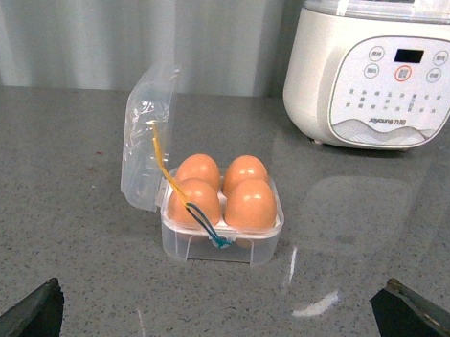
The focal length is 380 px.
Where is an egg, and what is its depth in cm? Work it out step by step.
Position in the image: (252, 202)
Edges: (226, 203), (276, 203)
Size in the image = 276 − 226 = 50 px
True size ≈ 3.9 cm
Distance = focal length × true size / size in the image = 380 × 3.9 / 50 = 29.6 cm
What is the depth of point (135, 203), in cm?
28.2
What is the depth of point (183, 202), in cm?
28.6
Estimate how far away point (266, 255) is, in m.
0.308
